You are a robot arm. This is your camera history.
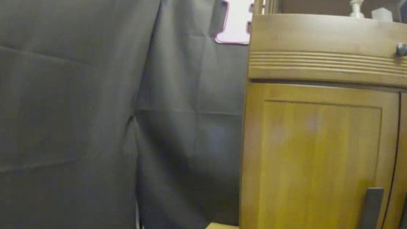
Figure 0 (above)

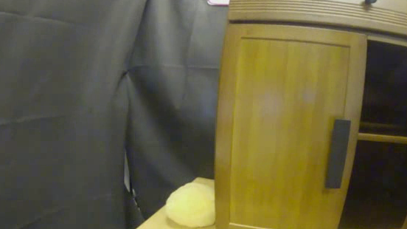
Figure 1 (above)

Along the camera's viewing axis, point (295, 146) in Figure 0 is 40 centimeters out.
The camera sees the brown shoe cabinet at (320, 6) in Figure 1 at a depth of 33 centimeters.
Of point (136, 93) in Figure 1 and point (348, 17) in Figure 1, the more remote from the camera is point (136, 93) in Figure 1.
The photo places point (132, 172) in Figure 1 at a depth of 124 centimeters.
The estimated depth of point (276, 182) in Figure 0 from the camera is 41 centimeters.
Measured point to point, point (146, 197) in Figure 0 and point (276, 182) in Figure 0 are 87 centimeters apart.
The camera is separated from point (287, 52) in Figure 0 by 42 centimeters.
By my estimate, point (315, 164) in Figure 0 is 38 centimeters from the camera.
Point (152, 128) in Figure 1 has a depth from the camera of 116 centimeters.
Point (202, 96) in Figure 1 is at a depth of 104 centimeters.
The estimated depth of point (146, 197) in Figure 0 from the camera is 109 centimeters.
